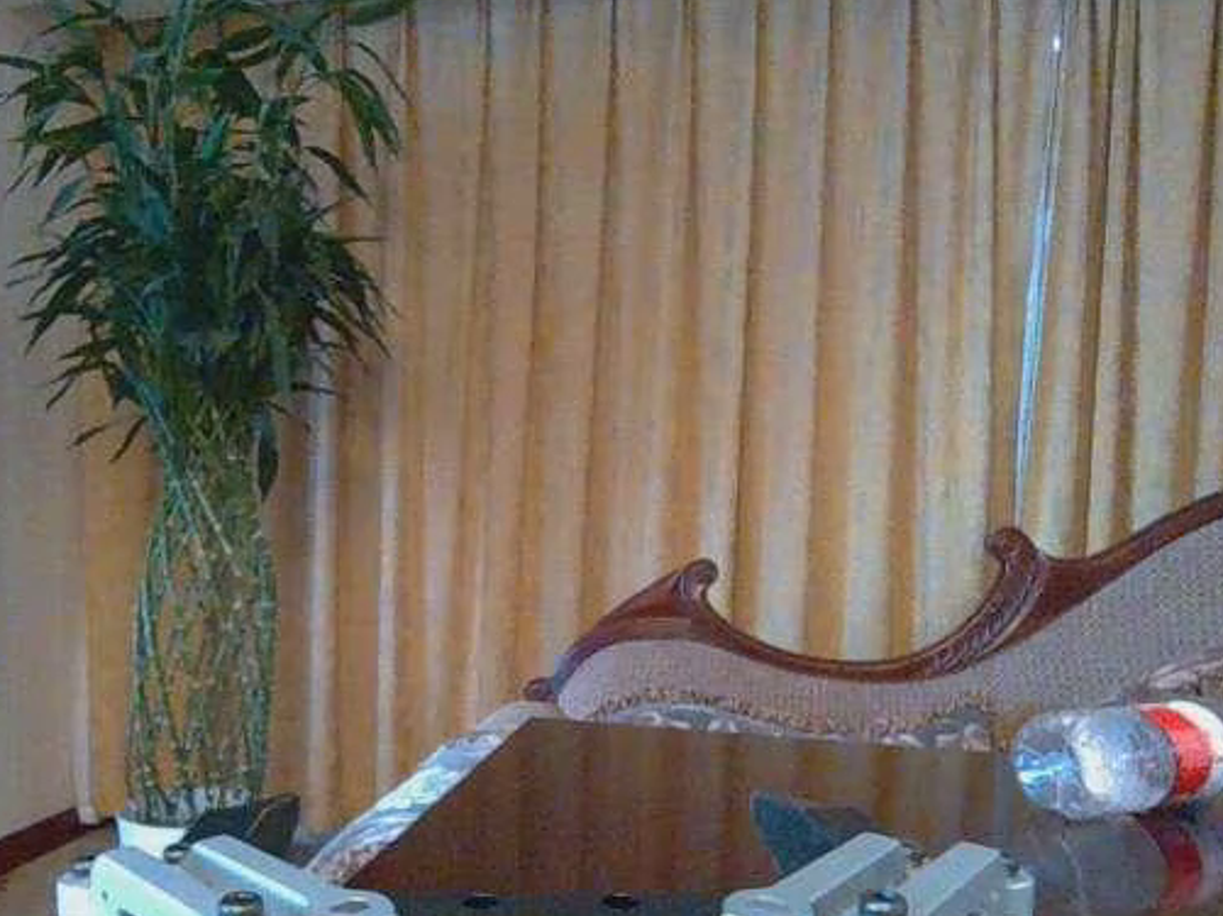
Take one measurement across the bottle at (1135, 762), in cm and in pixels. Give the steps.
Actual span ≈ 6.1 cm
Edge pixels: (1130, 704), (1140, 809)
Apparent span = √((1140 - 1130)² + (809 - 704)²) = 105 px
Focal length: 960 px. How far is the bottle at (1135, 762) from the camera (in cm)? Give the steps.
Distance from the camera = focal length × actual span / apparent span = 960 × 6.1 / 105 = 55.8 cm
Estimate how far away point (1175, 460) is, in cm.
218.2
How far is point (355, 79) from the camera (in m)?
2.040
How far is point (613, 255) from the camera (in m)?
2.426
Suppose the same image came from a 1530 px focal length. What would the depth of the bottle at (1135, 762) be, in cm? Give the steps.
Distance from the camera = focal length × actual span / apparent span = 1530 × 6.1 / 105 = 88.9 cm
